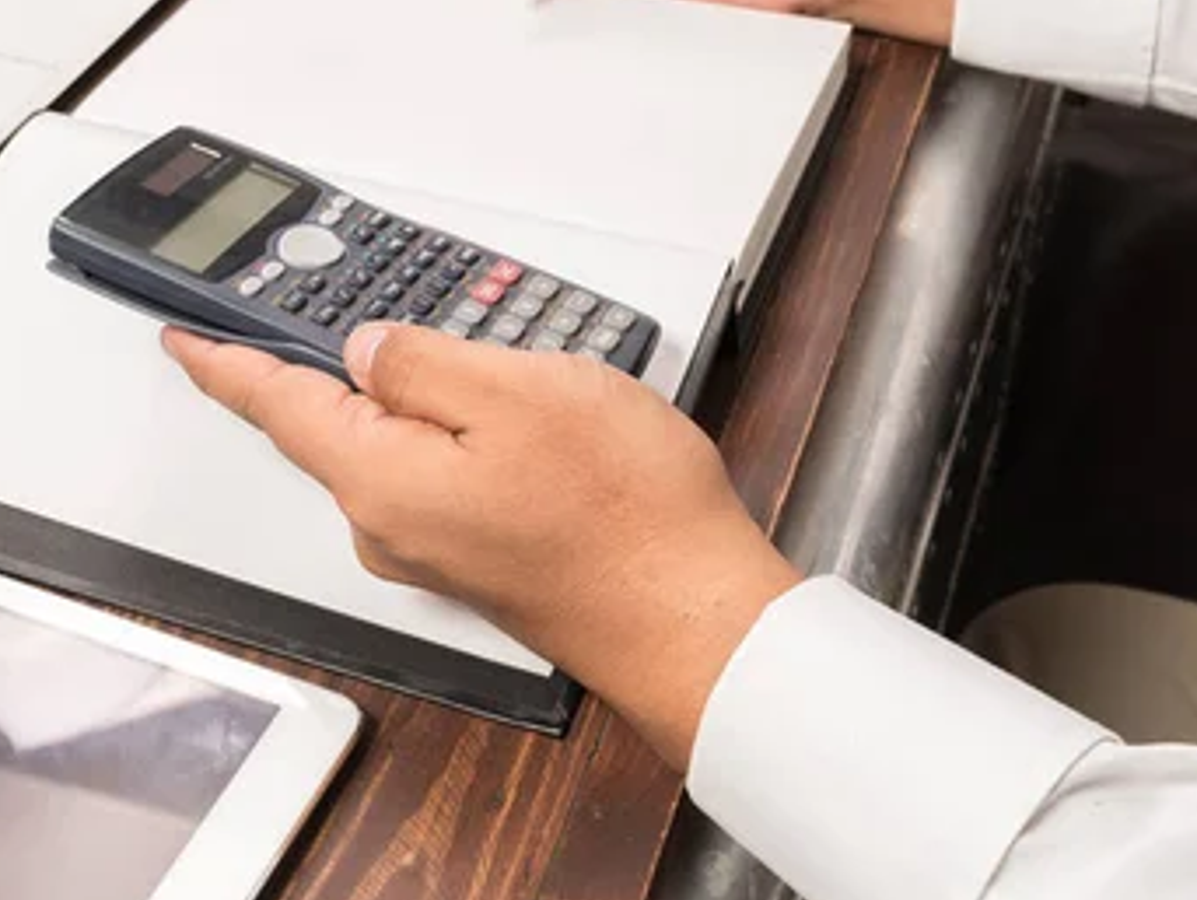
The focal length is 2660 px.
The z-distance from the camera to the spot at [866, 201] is 850 mm.
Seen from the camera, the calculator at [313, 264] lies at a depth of 766 mm.
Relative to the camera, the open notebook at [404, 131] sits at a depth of 853 mm.
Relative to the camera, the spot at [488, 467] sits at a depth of 698 mm.
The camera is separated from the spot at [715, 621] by 697 mm.
